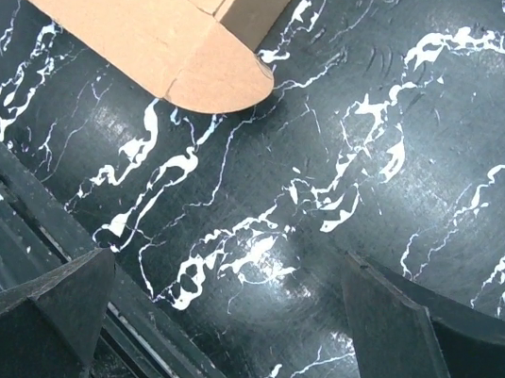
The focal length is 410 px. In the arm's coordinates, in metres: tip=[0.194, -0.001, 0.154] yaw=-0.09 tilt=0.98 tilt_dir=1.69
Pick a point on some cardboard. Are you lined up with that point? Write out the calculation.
Cardboard: pixel (176, 31)
Where the gripper would land, going straight down: (292, 249)
Error right in the picture ~ -0.058 m
Error up in the picture ~ 0.134 m
Picture right, in the arm's axes = (cos(yaw), sin(yaw)) = (cos(-0.09), sin(-0.09)) = (0.996, -0.090)
Picture up, in the arm's axes = (-sin(yaw), cos(yaw)) = (0.090, 0.996)
Move = error right * picture right + error up * picture up = -0.058 * (0.996, -0.090) + 0.134 * (0.090, 0.996) = (-0.046, 0.139) m
New position = tip + move = (0.194, -0.001) + (-0.046, 0.139) = (0.148, 0.138) m
Length of the move = sqrt((-0.046)**2 + 0.139**2) = 0.146 m
Lined up (within 0.02 m)? 0.146 >= 0.02, so no
